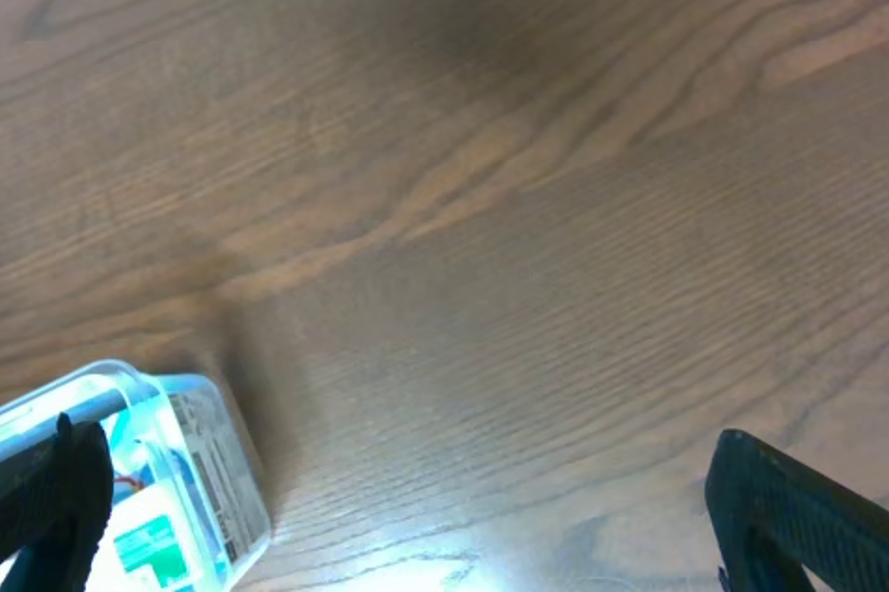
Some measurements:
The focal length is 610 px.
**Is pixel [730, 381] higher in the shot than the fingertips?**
yes

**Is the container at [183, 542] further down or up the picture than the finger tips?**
down

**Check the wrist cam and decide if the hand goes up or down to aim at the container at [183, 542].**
down

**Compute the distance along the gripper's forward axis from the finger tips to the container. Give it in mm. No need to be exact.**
136

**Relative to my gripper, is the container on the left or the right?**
left

